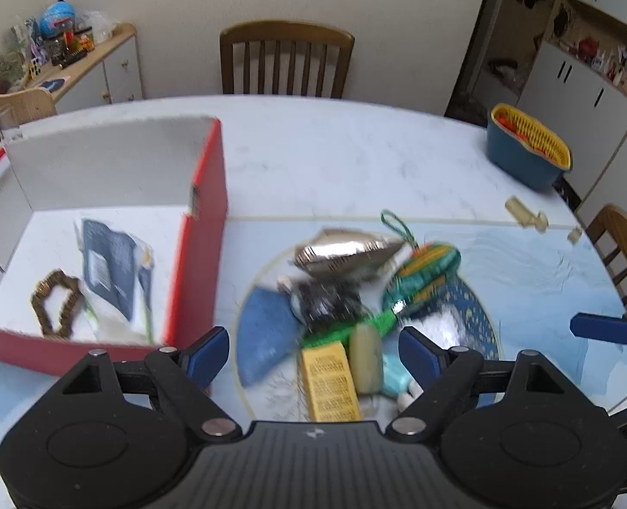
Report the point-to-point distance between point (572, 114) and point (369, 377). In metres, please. 2.359
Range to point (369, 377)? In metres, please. 0.218
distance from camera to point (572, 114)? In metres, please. 1.491
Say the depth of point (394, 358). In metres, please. 0.237
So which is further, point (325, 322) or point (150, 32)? point (150, 32)
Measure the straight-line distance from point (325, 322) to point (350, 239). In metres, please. 0.071
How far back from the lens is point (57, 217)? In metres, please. 0.305
